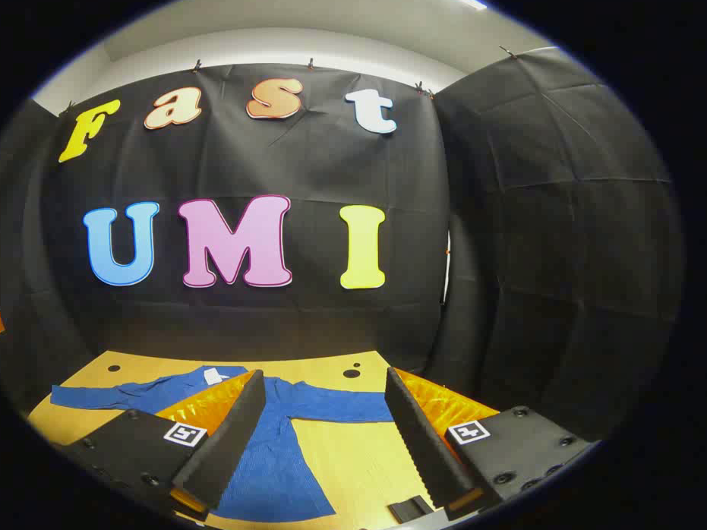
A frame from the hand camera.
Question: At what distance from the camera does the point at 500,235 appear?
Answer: Approx. 77.4 centimeters.

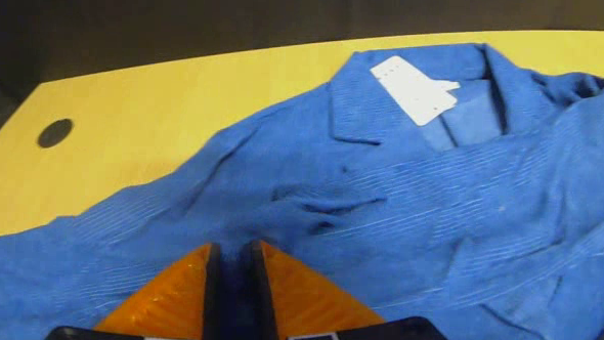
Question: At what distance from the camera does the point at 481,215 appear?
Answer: Approx. 19.2 centimeters.

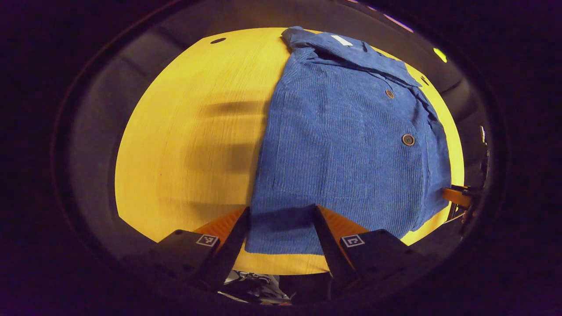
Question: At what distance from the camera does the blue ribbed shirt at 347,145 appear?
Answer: Approx. 16.0 centimeters.

